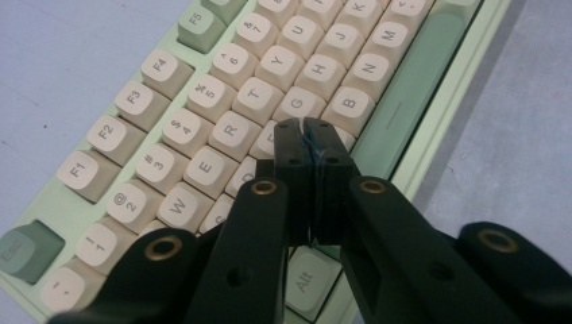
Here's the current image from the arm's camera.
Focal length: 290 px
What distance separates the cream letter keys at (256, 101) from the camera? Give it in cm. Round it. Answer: 13
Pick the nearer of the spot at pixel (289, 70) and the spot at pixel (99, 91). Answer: spot at pixel (289, 70)
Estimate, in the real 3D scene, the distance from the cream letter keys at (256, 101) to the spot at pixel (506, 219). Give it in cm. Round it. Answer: 12
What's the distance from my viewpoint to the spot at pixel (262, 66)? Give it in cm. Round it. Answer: 13
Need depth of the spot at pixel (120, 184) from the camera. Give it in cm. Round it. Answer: 12
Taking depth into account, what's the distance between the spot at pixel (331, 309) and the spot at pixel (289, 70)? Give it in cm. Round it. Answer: 10
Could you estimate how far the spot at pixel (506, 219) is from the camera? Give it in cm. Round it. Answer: 12
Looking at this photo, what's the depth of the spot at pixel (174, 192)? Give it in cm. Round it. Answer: 12
